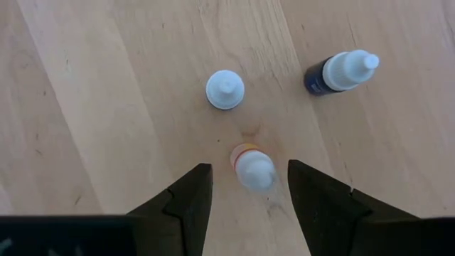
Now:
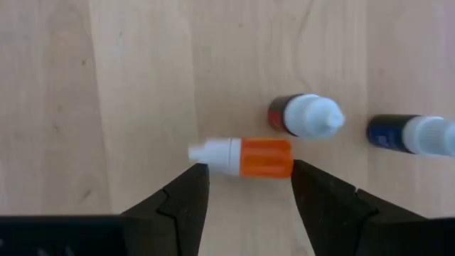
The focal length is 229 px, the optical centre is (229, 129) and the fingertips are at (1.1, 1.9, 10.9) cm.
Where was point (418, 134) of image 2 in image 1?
[331, 73]
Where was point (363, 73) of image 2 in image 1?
[286, 32]
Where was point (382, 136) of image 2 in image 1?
[313, 84]
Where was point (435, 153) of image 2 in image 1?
[350, 85]
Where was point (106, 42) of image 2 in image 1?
[57, 71]
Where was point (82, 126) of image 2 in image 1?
[58, 145]
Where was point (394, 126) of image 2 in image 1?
[317, 72]
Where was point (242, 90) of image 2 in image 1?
[180, 79]
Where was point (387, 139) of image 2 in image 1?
[317, 86]
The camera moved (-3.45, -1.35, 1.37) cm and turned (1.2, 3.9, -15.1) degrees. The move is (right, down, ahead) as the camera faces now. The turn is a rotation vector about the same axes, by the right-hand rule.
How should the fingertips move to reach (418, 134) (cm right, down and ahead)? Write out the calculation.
Match in image 1: (331, 73)
Lens distortion: small
With the camera's turn undone = (331, 73) rotated by (-1.2, -3.9, 15.1) degrees = (323, 105)
Shift in x = 323 - 418 = -95 px
Pixels from centre = 323 - 229 = 94 px
Depth = (focal length · move right - pixels from centre · move ahead) / shift = (229 · (-3.45) - 94 · 1.37) / (-95) = (-790.05 - 128.78) / (-95) = -918.83 / (-95) = 9.7 cm
Right of the camera = (x - centre x) · depth / focal length = (418 - 229) · 9.7 / 229 = 8.0 cm
Down from the camera = (y - centre y) · depth / focal length = (134 - 129) · 9.7 / 229 = 0.2 cm
From the fingertips = (right, down, depth) - fingertips = (8.0, 0.2, 9.7) - (1.1, 1.9, 10.9) = (6.9, -1.7, -1.2) cm
Between the fingers? no
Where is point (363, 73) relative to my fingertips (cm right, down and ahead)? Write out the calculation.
Match in image 1: (286, 32)
Lens distortion: small
With the camera's turn undone = (286, 32) rotated by (-1.2, -3.9, 15.1) degrees = (291, 55)
Shift in x = 291 - 363 = -72 px
Pixels from centre = 291 - 229 = 62 px
Depth = (focal length · move right - pixels from centre · move ahead) / shift = (229 · (-3.45) - 62 · 1.37) / (-72) = (-790.05 - 84.94) / (-72) = -874.99 / (-72) = 12.2 cm
Right of the camera = (x - centre x) · depth / focal length = (363 - 229) · 12.2 / 229 = 7.1 cm
Down from the camera = (y - centre y) · depth / focal length = (73 - 129) · 12.2 / 229 = -3.0 cm
From the fingertips = (right, down, depth) - fingertips = (7.1, -3.0, 12.2) - (1.1, 1.9, 10.9) = (6.0, -4.9, 1.3) cm
Between the fingers? no
